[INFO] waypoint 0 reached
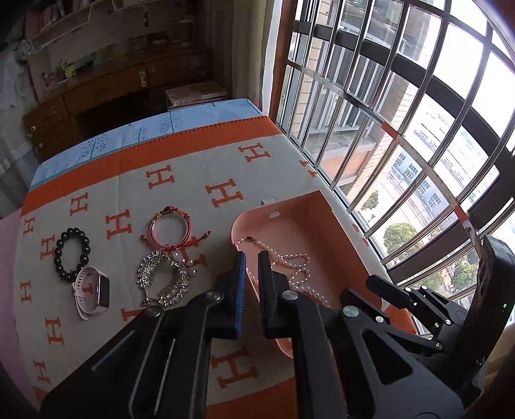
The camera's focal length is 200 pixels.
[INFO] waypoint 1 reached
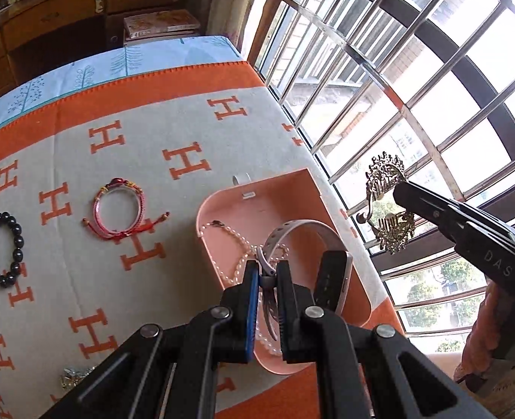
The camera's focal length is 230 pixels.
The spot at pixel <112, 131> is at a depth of 9.7 in.
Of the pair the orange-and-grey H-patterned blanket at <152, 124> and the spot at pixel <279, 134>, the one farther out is the spot at pixel <279, 134>.
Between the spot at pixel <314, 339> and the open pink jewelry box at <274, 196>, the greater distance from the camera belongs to the open pink jewelry box at <274, 196>.
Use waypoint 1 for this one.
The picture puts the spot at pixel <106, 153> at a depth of 9.2 in.
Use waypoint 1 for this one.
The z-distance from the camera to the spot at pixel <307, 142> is 31.7 in.
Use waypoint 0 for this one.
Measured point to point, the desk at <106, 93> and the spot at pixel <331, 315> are 46.2 in apart.
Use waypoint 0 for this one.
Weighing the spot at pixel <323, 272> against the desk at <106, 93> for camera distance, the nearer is the spot at pixel <323, 272>.
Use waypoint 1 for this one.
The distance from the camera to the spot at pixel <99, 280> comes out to 7.2 in.
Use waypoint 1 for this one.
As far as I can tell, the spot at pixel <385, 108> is 19.0 in from the camera.
